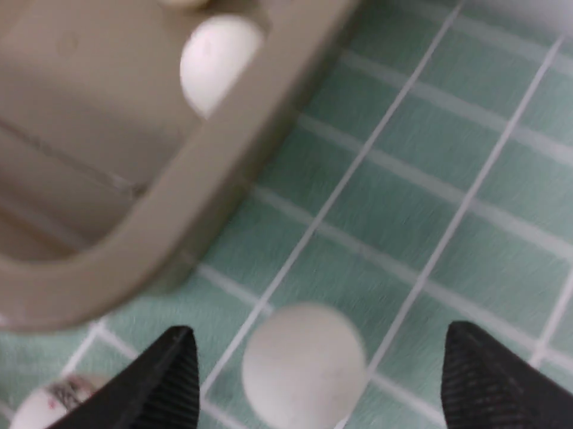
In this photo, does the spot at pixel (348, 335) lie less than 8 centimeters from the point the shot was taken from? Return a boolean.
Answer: false
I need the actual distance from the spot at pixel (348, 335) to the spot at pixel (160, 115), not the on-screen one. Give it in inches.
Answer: 5.2 inches
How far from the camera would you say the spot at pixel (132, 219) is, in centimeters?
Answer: 11.7 centimeters
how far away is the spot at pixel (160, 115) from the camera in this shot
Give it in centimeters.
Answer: 24.0 centimeters
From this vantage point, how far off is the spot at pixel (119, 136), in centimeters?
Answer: 23.7 centimeters
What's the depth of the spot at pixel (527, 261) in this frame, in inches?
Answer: 8.1 inches
